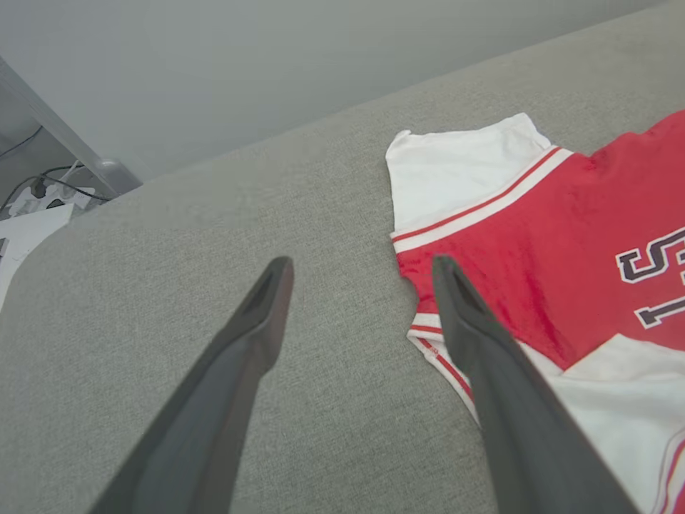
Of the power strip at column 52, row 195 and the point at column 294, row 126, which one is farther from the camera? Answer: the power strip at column 52, row 195
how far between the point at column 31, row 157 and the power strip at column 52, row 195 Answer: about 31.3 centimetres
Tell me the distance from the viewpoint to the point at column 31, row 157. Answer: about 105.5 centimetres
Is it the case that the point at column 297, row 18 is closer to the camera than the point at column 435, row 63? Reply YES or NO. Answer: YES
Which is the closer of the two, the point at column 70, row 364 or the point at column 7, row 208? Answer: the point at column 70, row 364
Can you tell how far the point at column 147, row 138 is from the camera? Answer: about 55.5 centimetres
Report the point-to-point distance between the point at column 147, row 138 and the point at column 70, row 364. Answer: about 40.8 centimetres
